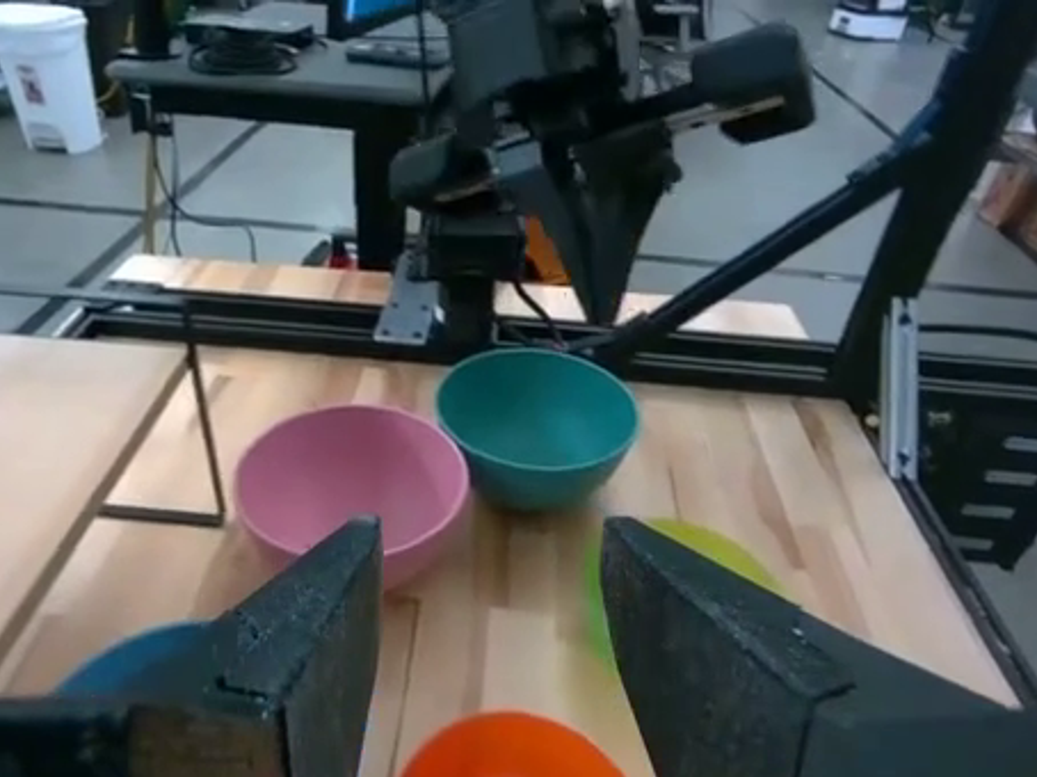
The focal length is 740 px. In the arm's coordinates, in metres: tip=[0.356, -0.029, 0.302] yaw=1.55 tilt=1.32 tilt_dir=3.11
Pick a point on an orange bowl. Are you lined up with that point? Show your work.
Orange bowl: pixel (508, 769)
Where the gripper would land if lowered straight down: below the image
Gap right in the image ≈ 0.045 m
Gap up in the image ≈ 0.135 m
Image right, in the arm's axes = (cos(yaw), sin(yaw)) = (cos(1.55), sin(1.55)) = (0.021, 1.000)
Image up, in the arm's axes = (-sin(yaw), cos(yaw)) = (-1.000, 0.021)
Move = gap right × image right + gap up × image up = 0.045 × (0.021, 1.000) + 0.135 × (-1.000, 0.021) = (-0.134, 0.048) m
Target = tip + move = (0.356, -0.029) + (-0.134, 0.048) = (0.222, 0.019) m
Distance to move = √((-0.134)² + 0.048²) = 0.142 m
Lined up (within 0.02 m)? 0.142 ≥ 0.02, so no
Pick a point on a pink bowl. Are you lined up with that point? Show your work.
Pink bowl: pixel (352, 460)
Where the gripper would land if lowered straight down: below the image
Gap right in the image ≈ -0.053 m
Gap up in the image ≈ 0.344 m
Image right, in the arm's axes = (cos(yaw), sin(yaw)) = (cos(1.55), sin(1.55)) = (0.021, 1.000)
Image up, in the arm's axes = (-sin(yaw), cos(yaw)) = (-1.000, 0.021)
Move = gap right × image right + gap up × image up = -0.053 × (0.021, 1.000) + 0.344 × (-1.000, 0.021) = (-0.345, -0.046) m
Target = tip + move = (0.356, -0.029) + (-0.345, -0.046) = (0.011, -0.075) m
Distance to move = √((-0.345)² + (-0.046)²) = 0.348 m
Lined up (within 0.02 m)? 0.348 ≥ 0.02, so no
